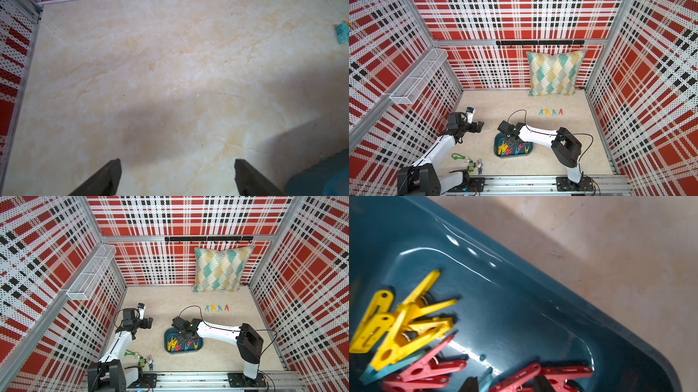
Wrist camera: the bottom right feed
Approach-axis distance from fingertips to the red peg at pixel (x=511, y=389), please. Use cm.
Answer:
Looks like 3.0 cm.
